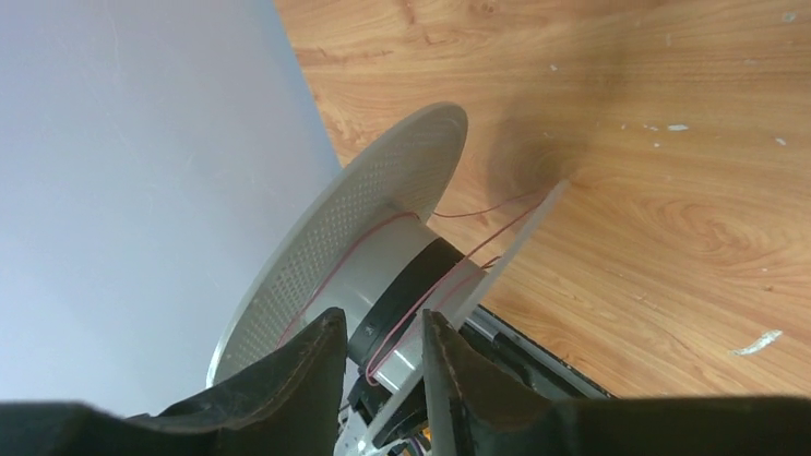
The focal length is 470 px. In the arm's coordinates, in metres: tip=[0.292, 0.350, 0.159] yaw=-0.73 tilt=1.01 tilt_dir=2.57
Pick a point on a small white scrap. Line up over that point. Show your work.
Small white scrap: pixel (772, 335)
Going straight down, the gripper lands at: (691, 139)
Offset right in the picture ≈ 0.076 m
Offset up in the picture ≈ -0.054 m
Picture right, in the arm's axes = (cos(yaw), sin(yaw)) = (cos(-0.73), sin(-0.73)) = (0.745, -0.667)
Picture up, in the arm's axes = (-sin(yaw), cos(yaw)) = (0.667, 0.745)
Move = offset right × picture right + offset up × picture up = 0.076 × (0.745, -0.667) + (-0.054) × (0.667, 0.745) = (0.021, -0.091) m
Goal = tip + move = (0.292, 0.350) + (0.021, -0.091) = (0.313, 0.259) m
Length of the move = √(0.021² + (-0.091)²) = 0.093 m
Lined up before moving (within 0.02 m)? 0.093 ≥ 0.02, so no
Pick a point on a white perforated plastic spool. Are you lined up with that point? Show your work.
White perforated plastic spool: pixel (398, 175)
Going straight down, the gripper lands at: (691, 139)
Offset right in the picture ≈ -0.063 m
Offset up in the picture ≈ -0.020 m
Picture right, in the arm's axes = (cos(yaw), sin(yaw)) = (cos(-0.73), sin(-0.73)) = (0.745, -0.667)
Picture up, in the arm's axes = (-sin(yaw), cos(yaw)) = (0.667, 0.745)
Move = offset right × picture right + offset up × picture up = -0.063 × (0.745, -0.667) + (-0.020) × (0.667, 0.745) = (-0.060, 0.027) m
Goal = tip + move = (0.292, 0.350) + (-0.060, 0.027) = (0.232, 0.377) m
Length of the move = √((-0.060)² + 0.027²) = 0.066 m
Lined up (within 0.02 m)? 0.066 ≥ 0.02, so no
